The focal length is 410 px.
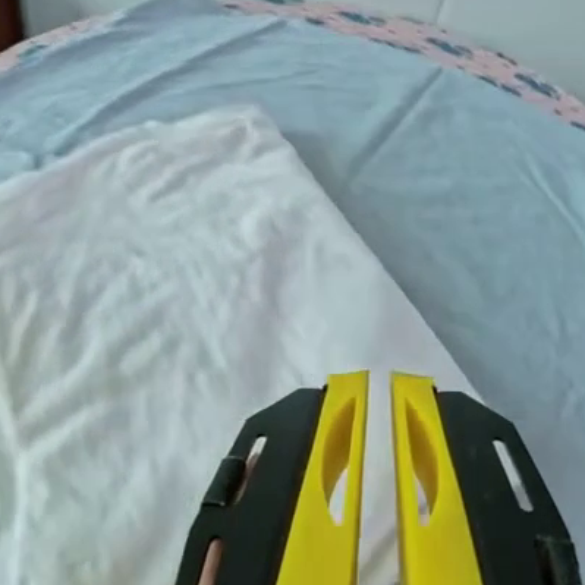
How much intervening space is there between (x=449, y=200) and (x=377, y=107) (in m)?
0.236

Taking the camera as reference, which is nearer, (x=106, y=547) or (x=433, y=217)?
(x=106, y=547)

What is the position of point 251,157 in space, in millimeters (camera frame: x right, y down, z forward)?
(-50, -155, 479)

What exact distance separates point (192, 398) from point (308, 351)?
0.094 metres

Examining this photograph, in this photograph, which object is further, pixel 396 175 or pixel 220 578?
pixel 396 175

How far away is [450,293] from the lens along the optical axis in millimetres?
370

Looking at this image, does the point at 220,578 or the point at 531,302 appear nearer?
the point at 220,578

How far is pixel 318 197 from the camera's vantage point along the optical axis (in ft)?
1.447

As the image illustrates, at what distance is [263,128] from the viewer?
522 millimetres

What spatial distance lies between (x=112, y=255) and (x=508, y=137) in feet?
1.961

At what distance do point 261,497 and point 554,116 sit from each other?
3.361ft

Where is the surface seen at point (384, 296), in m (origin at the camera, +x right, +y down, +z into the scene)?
(0.080, 0.003, 0.360)

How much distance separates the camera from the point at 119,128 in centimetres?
53.7

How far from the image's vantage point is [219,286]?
35.2 centimetres

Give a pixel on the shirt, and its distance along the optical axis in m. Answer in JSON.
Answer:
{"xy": [138, 345], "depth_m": 0.311}

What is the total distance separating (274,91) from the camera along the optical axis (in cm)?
63.1

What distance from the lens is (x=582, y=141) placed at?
70.9 centimetres

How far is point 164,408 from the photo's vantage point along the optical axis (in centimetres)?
28.0

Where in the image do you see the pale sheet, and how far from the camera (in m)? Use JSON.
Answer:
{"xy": [575, 332], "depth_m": 0.350}
